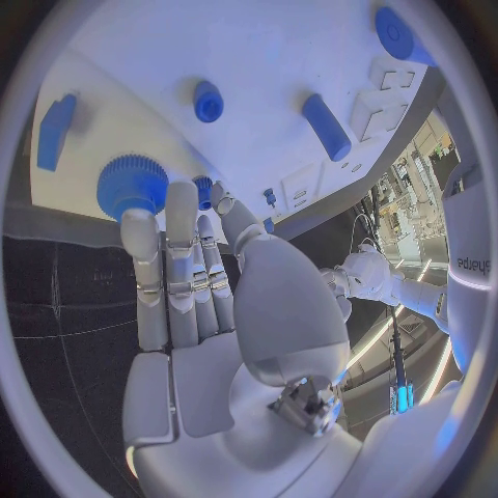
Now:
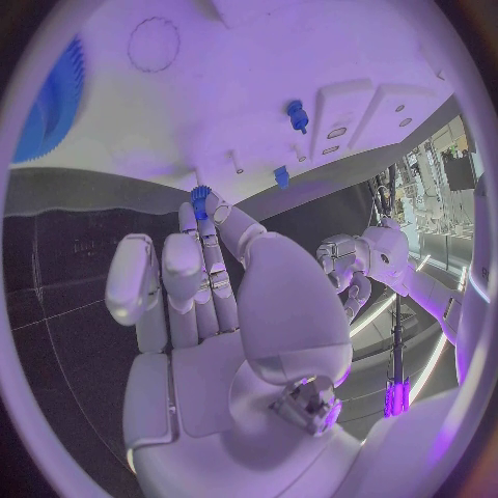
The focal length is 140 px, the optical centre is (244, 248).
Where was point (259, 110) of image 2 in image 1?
[248, 198]
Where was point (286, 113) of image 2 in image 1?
[264, 195]
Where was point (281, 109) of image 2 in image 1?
[260, 192]
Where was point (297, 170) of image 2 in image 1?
[279, 218]
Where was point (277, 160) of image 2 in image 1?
[263, 215]
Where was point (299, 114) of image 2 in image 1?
[270, 197]
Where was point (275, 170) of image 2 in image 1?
[263, 221]
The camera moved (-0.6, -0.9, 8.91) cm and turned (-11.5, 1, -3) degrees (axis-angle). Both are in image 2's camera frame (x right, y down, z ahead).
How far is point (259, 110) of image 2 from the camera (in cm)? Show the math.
In image 1: (248, 198)
Lens distortion: too large to triangulate
Estimated depth ~ 8.5 cm
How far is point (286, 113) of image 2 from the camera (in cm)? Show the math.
In image 1: (264, 195)
Lens distortion: too large to triangulate
Estimated depth ~ 9.3 cm
